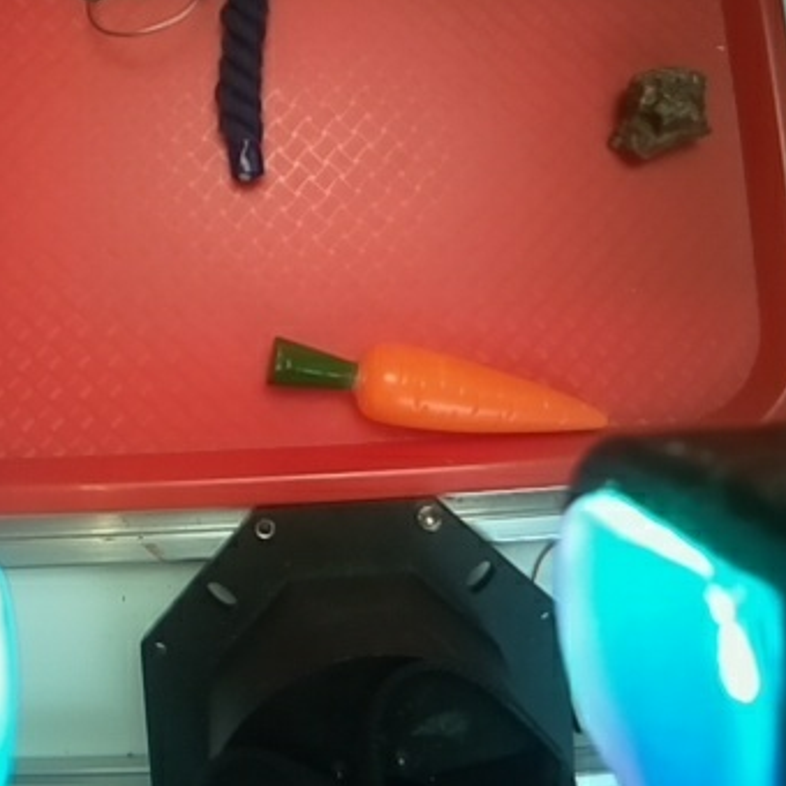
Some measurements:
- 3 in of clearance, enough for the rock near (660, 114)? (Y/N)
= Y
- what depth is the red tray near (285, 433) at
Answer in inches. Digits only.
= 11.5
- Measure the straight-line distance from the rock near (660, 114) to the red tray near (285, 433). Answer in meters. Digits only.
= 0.192
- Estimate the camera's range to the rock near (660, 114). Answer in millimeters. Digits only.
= 295
